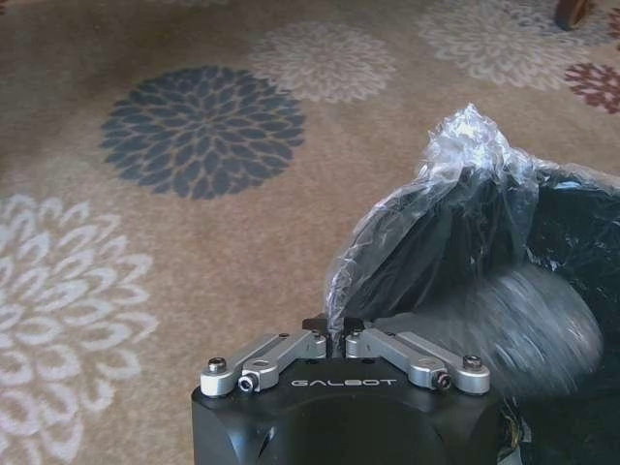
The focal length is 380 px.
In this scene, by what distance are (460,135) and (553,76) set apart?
3.010 ft

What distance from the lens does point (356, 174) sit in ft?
2.23

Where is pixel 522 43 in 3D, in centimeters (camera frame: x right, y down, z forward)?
(55.0, -51.0, 98.7)

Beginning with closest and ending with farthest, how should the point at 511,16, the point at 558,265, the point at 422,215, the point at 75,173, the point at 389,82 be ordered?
1. the point at 422,215
2. the point at 558,265
3. the point at 75,173
4. the point at 389,82
5. the point at 511,16

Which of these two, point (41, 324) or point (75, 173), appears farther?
point (75, 173)

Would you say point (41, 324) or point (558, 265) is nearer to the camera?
point (558, 265)

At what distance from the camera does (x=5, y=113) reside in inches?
27.56

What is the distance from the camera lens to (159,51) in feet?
2.77

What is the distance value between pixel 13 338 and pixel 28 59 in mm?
633

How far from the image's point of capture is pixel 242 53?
2.838 ft

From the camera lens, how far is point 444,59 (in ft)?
3.00

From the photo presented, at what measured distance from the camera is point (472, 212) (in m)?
0.21

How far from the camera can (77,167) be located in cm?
64.2

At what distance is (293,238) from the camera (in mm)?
592

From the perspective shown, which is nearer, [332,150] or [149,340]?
[149,340]

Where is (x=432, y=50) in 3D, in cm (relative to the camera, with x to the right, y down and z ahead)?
(29.7, -46.2, 93.3)

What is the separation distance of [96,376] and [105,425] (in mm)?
60

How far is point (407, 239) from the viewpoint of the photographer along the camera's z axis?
0.21 meters

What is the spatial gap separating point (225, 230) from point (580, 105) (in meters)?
0.83

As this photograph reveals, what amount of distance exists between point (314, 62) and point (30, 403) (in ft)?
2.63

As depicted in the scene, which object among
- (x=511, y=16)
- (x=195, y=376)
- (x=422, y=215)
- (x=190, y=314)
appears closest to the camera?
(x=422, y=215)

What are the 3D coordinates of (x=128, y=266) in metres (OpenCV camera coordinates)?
(-0.262, 0.041, 0.544)

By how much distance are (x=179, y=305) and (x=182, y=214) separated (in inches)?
6.17
